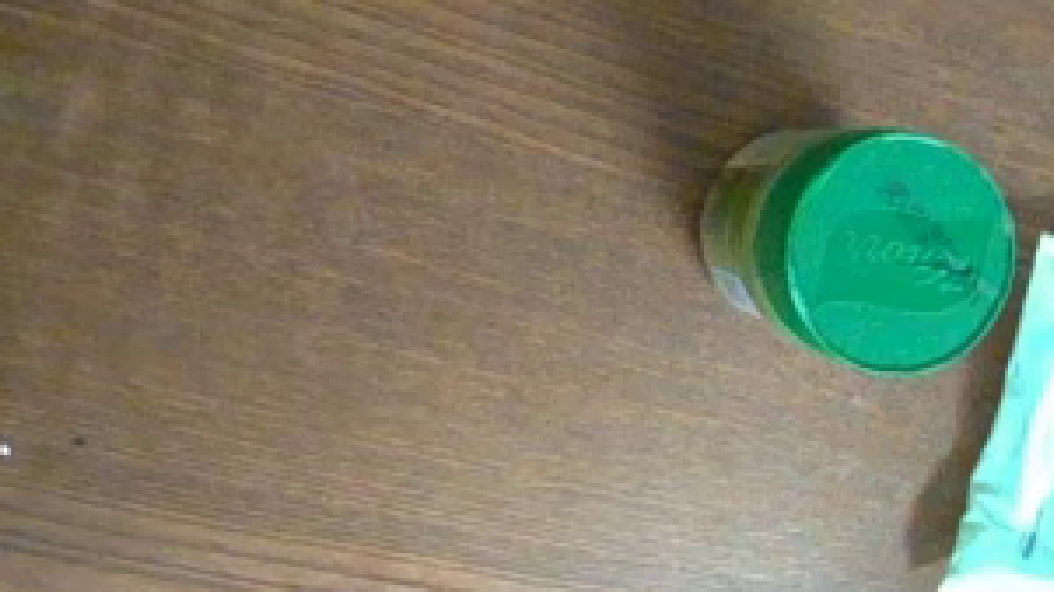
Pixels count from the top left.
depth at the green-lidded tub at (x=852, y=215) ... 0.297 metres
longest side of the green-lidded tub at (x=852, y=215) ... 0.091 metres
the green-lidded tub at (x=852, y=215) aperture needed ... 0.062 metres
